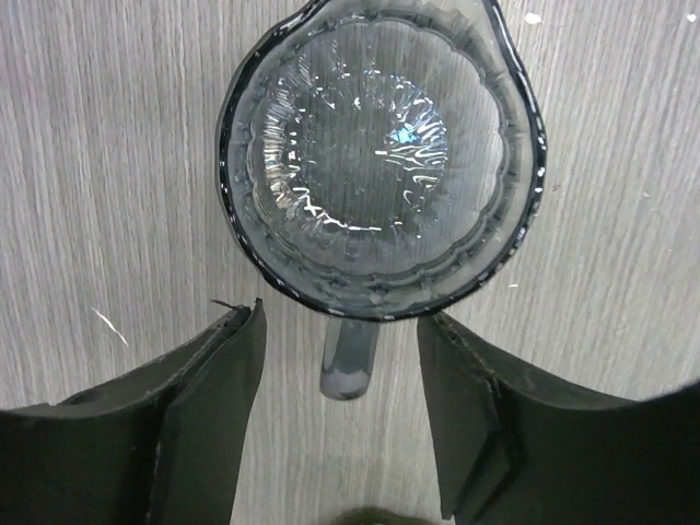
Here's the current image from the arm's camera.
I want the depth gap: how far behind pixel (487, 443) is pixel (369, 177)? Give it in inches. 4.3
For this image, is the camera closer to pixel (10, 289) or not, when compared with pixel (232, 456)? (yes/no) No
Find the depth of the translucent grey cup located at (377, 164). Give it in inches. 7.4
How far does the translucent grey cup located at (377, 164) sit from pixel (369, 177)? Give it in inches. 0.3
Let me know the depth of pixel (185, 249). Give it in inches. 8.0
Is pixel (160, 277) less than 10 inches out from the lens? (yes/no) Yes
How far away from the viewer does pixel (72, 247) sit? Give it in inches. 8.1
